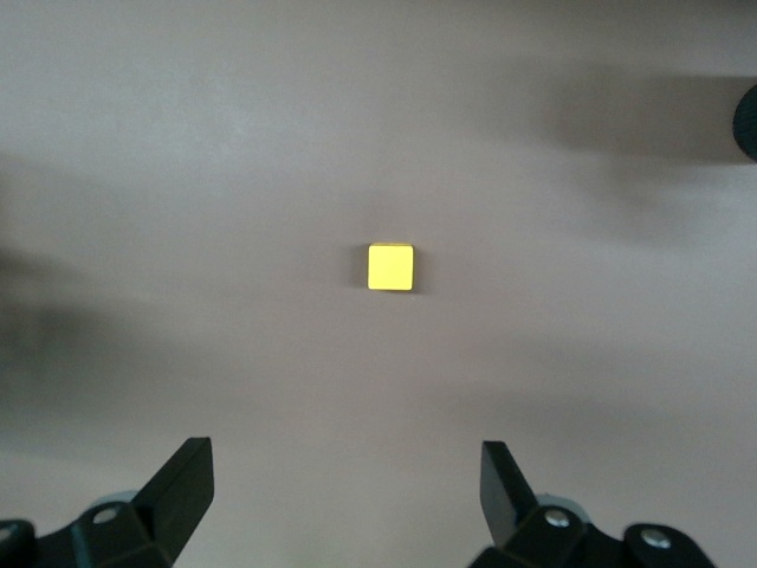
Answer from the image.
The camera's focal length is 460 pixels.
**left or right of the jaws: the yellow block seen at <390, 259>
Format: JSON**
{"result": "right"}

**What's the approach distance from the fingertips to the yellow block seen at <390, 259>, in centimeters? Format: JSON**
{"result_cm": 35.5}

